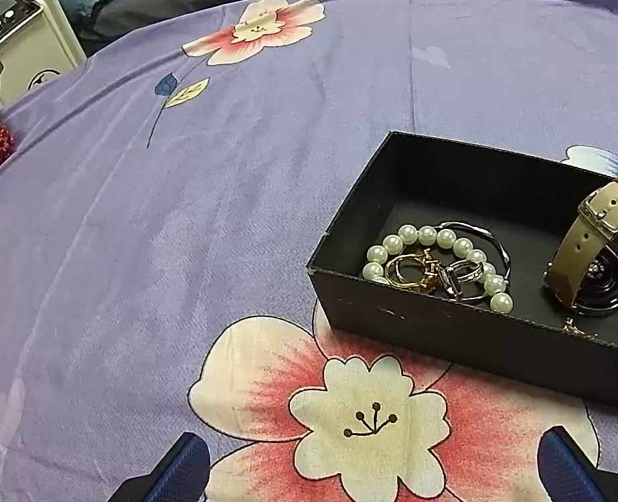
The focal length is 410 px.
Q: Depth to pixel [114, 56], please. Give it in centimeters. Round it.
A: Roughly 52 centimetres from the viewpoint.
Q: How far away from the viewer does the lilac flowered bedspread at [175, 199] sit? Give it in centimeters. Round it.
A: Roughly 27 centimetres.
Q: Find the depth of the shallow black rectangular cardboard tray at [509, 339]. Give it in centimeters. Round it.
A: About 13 centimetres.
